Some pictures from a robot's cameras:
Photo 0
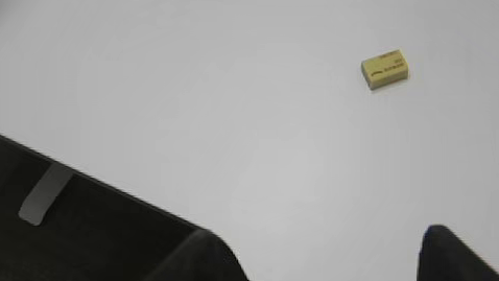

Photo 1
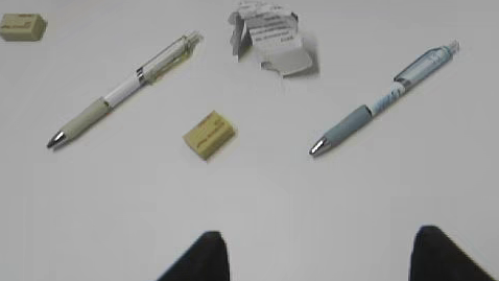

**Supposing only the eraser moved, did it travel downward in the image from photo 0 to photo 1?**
Yes.

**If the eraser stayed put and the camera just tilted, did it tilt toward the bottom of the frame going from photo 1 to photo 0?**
Yes.

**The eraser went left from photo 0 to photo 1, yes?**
Yes.

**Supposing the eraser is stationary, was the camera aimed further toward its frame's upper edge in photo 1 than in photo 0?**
Yes.

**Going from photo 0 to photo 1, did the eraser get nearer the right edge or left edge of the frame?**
Left edge.

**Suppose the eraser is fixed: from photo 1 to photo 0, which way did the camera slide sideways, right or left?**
Left.

